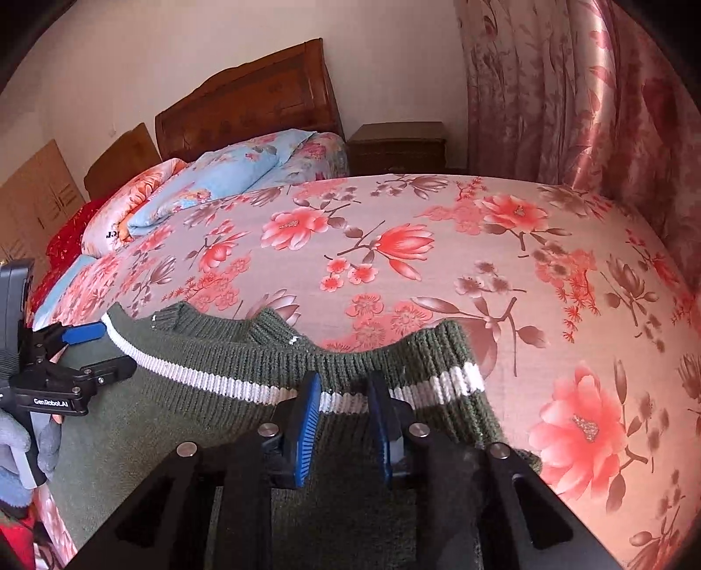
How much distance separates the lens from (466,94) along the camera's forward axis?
1001mm

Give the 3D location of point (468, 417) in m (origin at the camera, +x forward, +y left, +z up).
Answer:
(0.089, -0.047, -0.042)

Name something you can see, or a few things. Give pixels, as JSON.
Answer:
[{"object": "grey glove", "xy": [26, 443]}]

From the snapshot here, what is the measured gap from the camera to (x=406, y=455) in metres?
0.069

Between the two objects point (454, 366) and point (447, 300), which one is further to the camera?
point (447, 300)

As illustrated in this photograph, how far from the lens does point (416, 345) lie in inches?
4.40

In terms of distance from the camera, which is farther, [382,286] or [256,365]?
[382,286]

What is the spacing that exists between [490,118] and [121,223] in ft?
5.257

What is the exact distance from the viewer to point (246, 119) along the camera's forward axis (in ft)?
4.314

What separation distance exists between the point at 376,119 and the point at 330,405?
5.407 ft

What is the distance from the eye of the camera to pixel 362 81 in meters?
1.124

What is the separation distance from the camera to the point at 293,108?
1.230m

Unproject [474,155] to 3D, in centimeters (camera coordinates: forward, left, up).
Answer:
(102.9, -62.1, 71.3)

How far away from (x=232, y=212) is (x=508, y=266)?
1.129ft

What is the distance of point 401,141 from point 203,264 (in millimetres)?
1147

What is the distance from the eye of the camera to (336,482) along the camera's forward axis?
0.337ft

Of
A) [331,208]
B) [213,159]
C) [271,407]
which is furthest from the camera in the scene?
[213,159]

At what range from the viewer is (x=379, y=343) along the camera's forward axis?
164 millimetres
